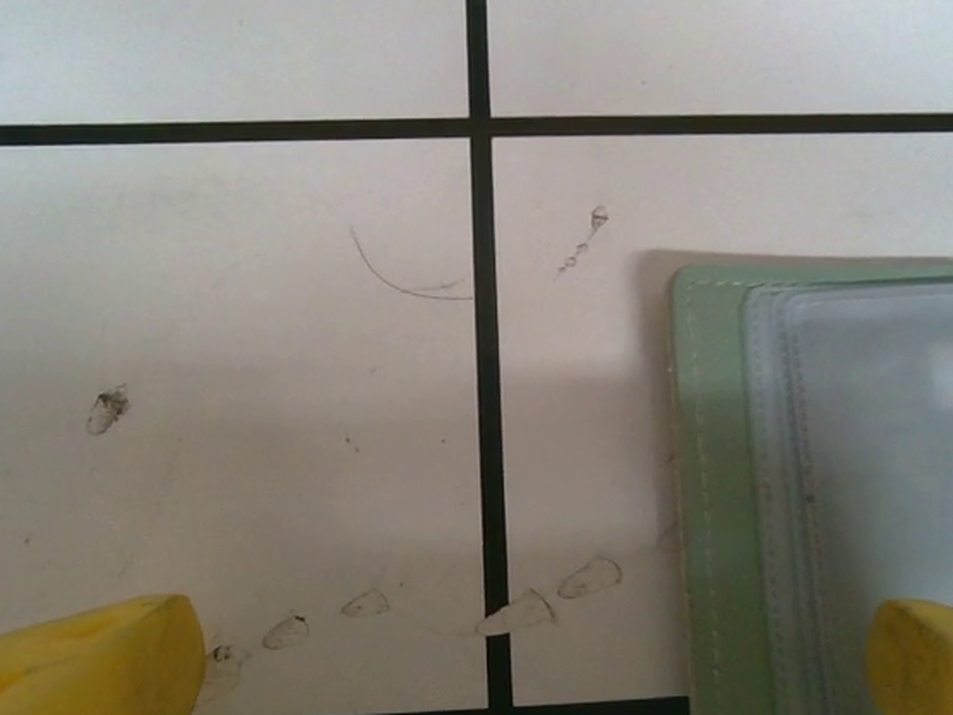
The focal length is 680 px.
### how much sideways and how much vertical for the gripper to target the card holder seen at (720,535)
3.0 centimeters to the right, 0.1 centimeters up.

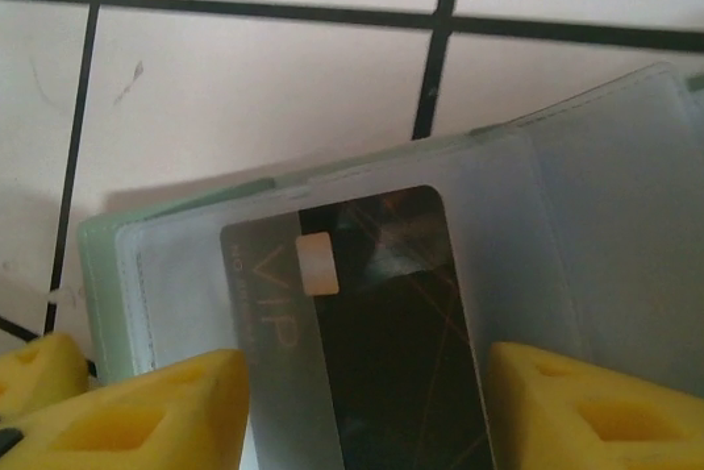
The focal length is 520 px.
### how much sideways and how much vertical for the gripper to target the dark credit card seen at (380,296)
0.3 centimeters to the right, 0.9 centimeters up.

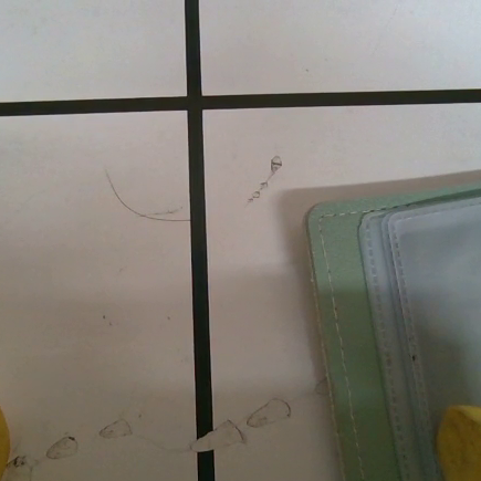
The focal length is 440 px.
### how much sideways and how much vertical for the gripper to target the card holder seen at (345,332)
3.0 centimeters to the right, 1.2 centimeters up.

